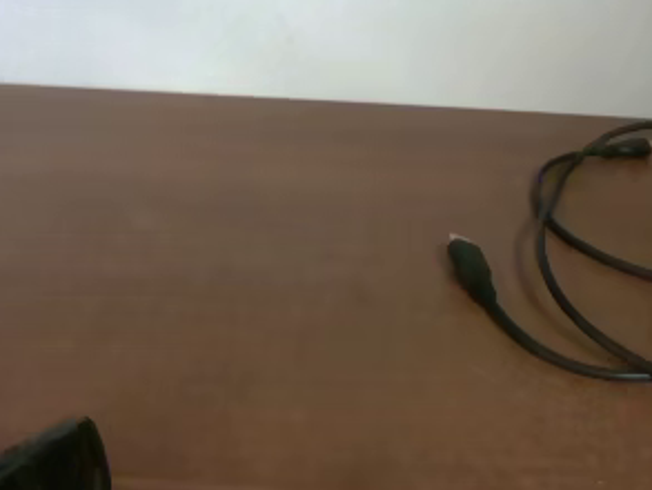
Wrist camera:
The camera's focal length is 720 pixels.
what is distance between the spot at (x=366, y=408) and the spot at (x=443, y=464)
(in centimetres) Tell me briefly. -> They're about 4.6 centimeters apart.
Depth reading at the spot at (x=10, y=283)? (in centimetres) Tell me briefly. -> That's 42.0 centimeters.
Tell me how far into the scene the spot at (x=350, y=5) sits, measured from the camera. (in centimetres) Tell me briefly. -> I'd say 57.4 centimeters.
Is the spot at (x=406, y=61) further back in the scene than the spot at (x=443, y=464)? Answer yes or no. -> Yes.
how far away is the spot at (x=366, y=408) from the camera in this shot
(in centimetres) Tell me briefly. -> 33.2 centimeters, roughly.
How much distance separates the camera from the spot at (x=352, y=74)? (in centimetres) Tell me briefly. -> It's 60.8 centimeters away.
